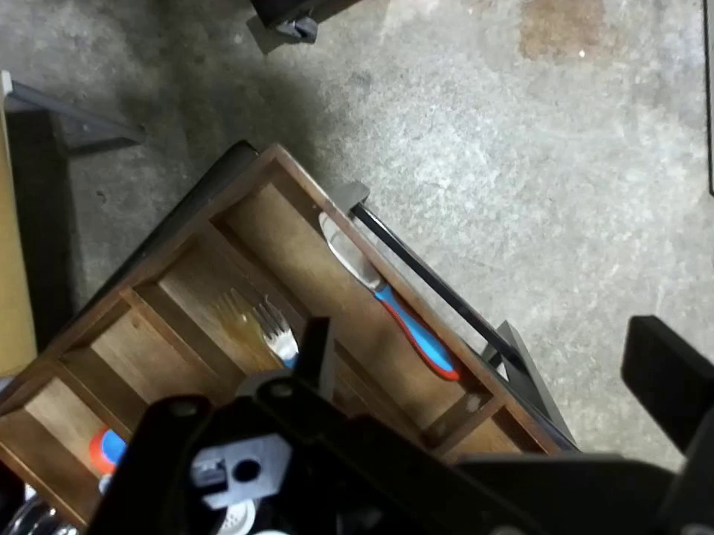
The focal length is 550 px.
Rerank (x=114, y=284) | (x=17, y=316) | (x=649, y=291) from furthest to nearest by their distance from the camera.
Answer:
(x=649, y=291) → (x=17, y=316) → (x=114, y=284)

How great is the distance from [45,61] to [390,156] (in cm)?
70.8

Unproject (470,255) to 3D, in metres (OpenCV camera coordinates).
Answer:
(0.225, -0.023, 1.074)

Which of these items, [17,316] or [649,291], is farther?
[649,291]

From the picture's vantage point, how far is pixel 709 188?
1.037m

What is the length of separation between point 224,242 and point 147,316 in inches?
2.77

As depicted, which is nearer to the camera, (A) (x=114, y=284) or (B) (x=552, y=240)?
(A) (x=114, y=284)

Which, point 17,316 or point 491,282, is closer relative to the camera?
point 17,316

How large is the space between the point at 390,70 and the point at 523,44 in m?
0.262

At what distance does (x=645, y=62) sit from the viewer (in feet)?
3.406

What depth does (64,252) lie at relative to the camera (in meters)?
1.128

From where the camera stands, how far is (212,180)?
1.296ft

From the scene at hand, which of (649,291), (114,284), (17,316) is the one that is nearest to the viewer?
(114,284)

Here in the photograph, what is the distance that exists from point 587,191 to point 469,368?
809 millimetres

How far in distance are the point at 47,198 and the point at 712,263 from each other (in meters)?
1.325

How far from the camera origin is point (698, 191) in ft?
3.406

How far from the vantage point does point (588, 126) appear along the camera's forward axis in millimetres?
1048

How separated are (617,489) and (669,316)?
112.2cm

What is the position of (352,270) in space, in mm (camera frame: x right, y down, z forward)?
(-3, 2, 400)

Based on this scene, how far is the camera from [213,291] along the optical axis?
1.320 ft

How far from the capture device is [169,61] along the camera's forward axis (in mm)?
1095

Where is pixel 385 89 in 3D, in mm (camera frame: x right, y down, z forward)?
(57, -349, 1070)

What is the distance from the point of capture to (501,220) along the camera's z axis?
106.6 centimetres
